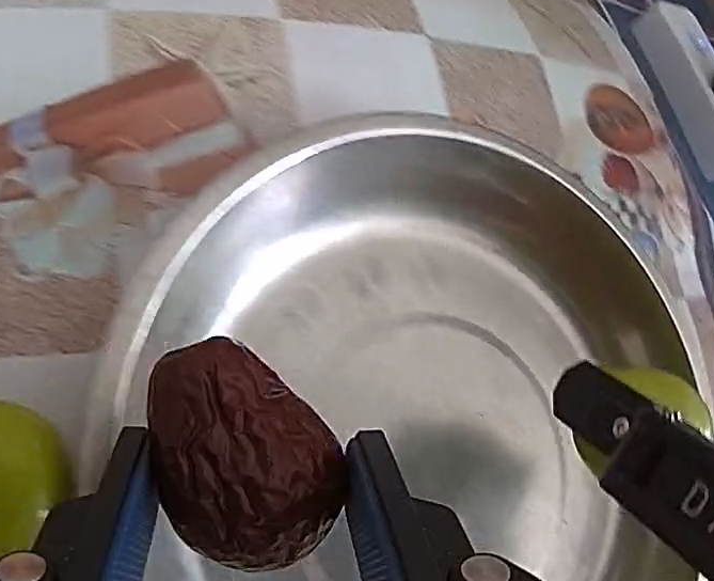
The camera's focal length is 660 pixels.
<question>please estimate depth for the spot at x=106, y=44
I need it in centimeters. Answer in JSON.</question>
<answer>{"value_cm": 20.2}</answer>
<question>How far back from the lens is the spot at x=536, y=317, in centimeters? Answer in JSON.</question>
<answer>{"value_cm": 25.1}</answer>
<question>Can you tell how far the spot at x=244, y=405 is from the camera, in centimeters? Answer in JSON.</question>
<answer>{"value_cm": 11.4}</answer>
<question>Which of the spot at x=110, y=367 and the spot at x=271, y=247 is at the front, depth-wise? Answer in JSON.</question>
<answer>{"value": "spot at x=110, y=367"}</answer>
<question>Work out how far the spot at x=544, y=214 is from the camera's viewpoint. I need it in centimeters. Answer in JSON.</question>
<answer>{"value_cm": 24.5}</answer>
